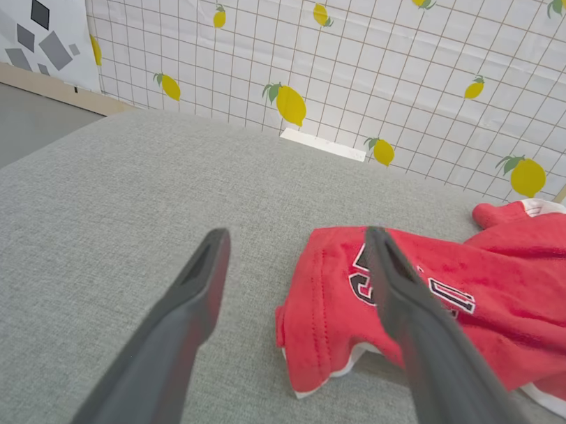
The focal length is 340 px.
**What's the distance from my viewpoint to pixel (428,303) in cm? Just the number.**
7.7

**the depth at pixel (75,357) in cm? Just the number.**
16.0

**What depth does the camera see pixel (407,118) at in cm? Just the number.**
79.9

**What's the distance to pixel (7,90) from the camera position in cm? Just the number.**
112.9

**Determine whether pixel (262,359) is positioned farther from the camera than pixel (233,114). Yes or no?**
no

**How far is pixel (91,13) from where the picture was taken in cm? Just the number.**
88.1

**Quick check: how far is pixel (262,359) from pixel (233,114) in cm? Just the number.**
83.5

